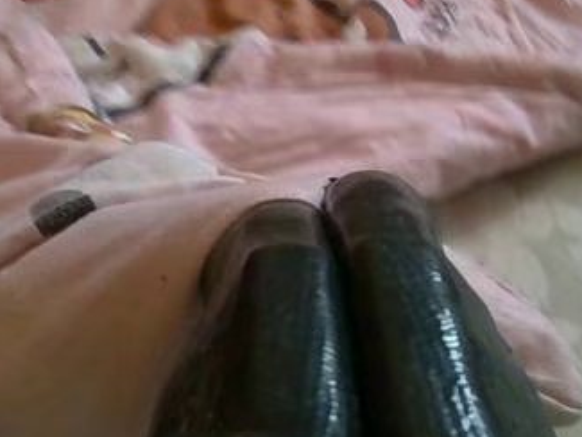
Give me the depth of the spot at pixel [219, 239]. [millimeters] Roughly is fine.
88 millimetres.
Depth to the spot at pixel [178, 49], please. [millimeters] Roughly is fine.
459 millimetres.
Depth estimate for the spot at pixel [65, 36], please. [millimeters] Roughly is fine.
468 millimetres.
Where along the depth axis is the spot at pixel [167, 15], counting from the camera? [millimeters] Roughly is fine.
507 millimetres.
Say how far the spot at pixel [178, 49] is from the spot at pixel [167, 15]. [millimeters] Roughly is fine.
62 millimetres.
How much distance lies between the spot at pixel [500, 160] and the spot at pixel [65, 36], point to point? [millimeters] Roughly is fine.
290 millimetres.
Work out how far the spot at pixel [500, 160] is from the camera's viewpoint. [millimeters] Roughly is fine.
415 millimetres.
